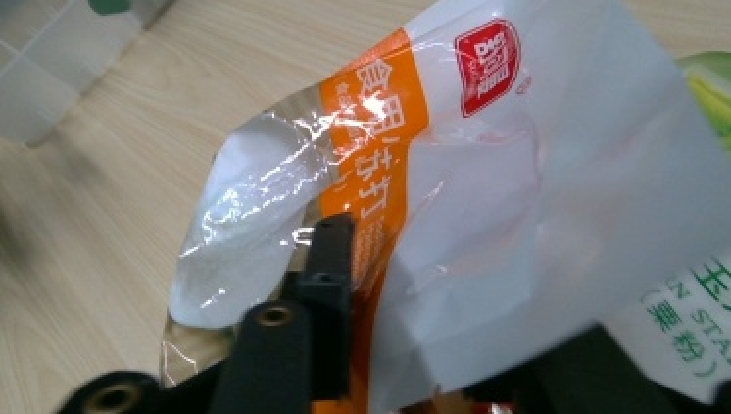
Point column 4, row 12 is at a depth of 14 in.
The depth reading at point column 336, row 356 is 3 in.
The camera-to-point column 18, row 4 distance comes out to 15 in.
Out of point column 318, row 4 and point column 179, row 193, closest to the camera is point column 179, row 193.
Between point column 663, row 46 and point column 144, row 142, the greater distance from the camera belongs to point column 144, row 142.
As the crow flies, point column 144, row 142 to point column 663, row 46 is 11 in.
